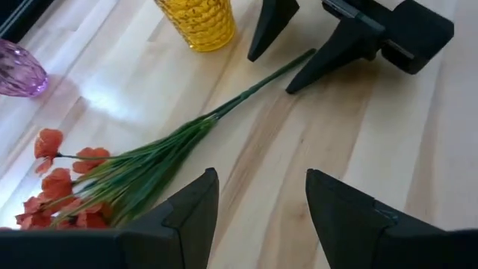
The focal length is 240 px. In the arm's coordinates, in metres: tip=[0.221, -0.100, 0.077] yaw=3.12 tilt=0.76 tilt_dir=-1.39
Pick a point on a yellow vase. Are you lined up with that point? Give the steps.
Yellow vase: at (202, 18)
Going straight down, the gripper lands at: (275, 204)
Gap right in the picture ≈ -0.057 m
Gap up in the picture ≈ 0.165 m
Picture right, in the arm's axes = (cos(yaw), sin(yaw)) = (cos(3.12), sin(3.12)) = (-1.000, 0.022)
Picture up, in the arm's axes = (-sin(yaw), cos(yaw)) = (-0.022, -1.000)
Move = gap right * picture right + gap up * picture up = -0.057 * (-1.000, 0.022) + 0.165 * (-0.022, -1.000) = (0.053, -0.166) m
New position = tip + move = (0.221, -0.100) + (0.053, -0.166) = (0.274, -0.266) m
Length of the move = sqrt(0.053^2 + (-0.166)^2) = 0.174 m
Lined up (within 0.02 m)? 0.174 >= 0.02, so no
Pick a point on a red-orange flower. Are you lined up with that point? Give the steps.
Red-orange flower: at (48, 141)
Going straight down, the gripper lands at: (275, 204)
Gap right in the picture ≈ -0.169 m
Gap up in the picture ≈ 0.042 m
Picture right, in the arm's axes = (cos(yaw), sin(yaw)) = (cos(3.12), sin(3.12)) = (-1.000, 0.022)
Picture up, in the arm's axes = (-sin(yaw), cos(yaw)) = (-0.022, -1.000)
Move = gap right * picture right + gap up * picture up = -0.169 * (-1.000, 0.022) + 0.042 * (-0.022, -1.000) = (0.168, -0.046) m
New position = tip + move = (0.221, -0.100) + (0.168, -0.046) = (0.389, -0.146) m
Length of the move = sqrt(0.168^2 + (-0.046)^2) = 0.174 m
Lined up (within 0.02 m)? 0.174 >= 0.02, so no
